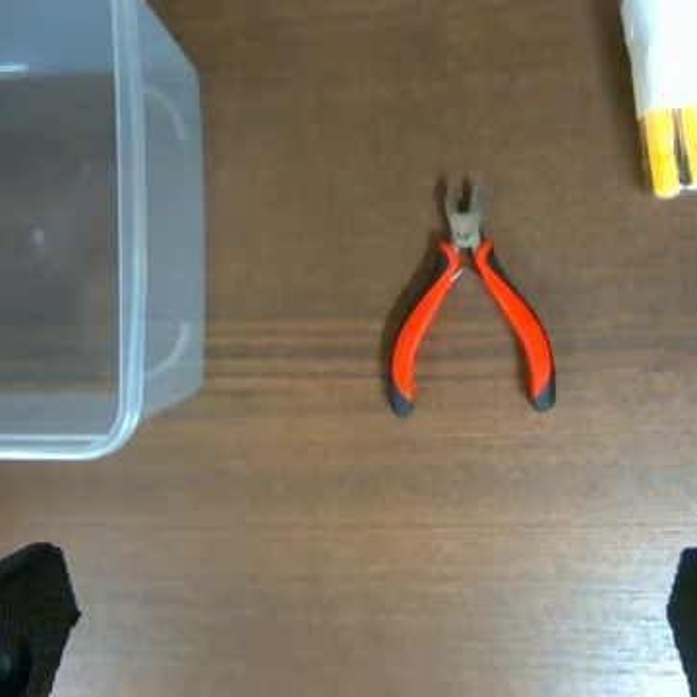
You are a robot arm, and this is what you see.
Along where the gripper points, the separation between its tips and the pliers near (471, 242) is 0.211 metres.
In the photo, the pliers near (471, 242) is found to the right of the gripper.
